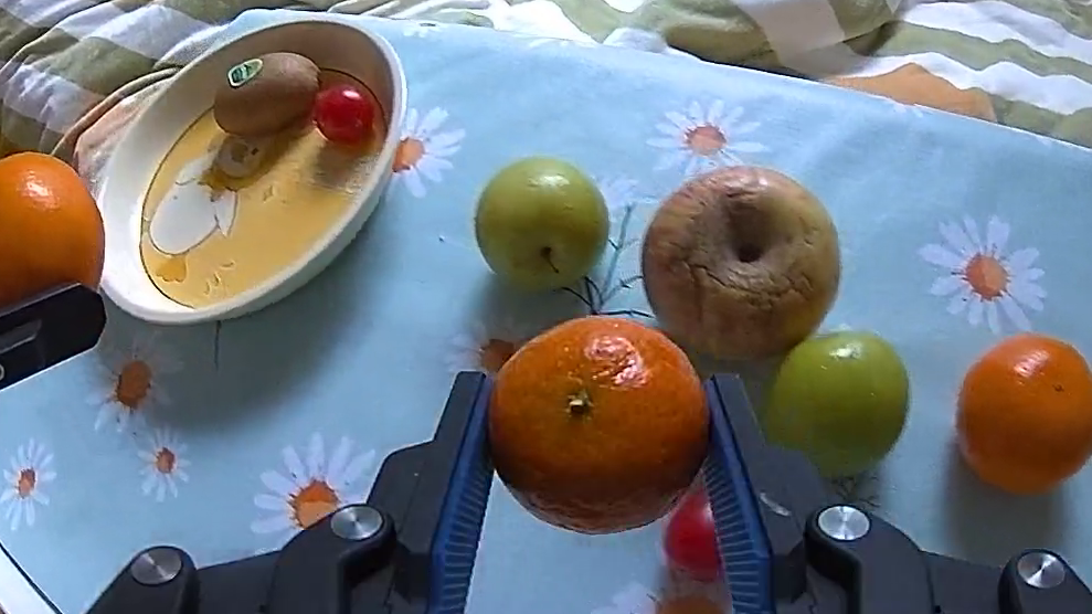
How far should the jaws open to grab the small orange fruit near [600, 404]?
1.3 inches

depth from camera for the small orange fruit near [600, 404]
3.8 inches

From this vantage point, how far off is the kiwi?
13.1 inches

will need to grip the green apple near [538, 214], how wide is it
2.1 inches

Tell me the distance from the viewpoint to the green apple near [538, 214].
10.1 inches

